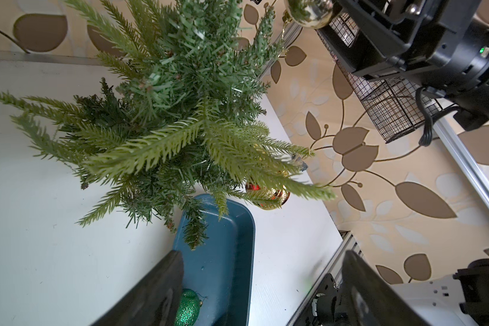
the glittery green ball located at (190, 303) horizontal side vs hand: left
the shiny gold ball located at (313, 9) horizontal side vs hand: right
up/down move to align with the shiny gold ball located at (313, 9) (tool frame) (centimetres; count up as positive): 11
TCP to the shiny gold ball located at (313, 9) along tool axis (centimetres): 15
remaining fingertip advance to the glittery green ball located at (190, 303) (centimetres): 12
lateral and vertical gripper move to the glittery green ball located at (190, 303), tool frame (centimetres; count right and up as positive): -12, -27
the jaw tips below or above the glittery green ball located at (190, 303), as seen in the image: above
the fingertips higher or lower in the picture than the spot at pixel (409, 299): higher
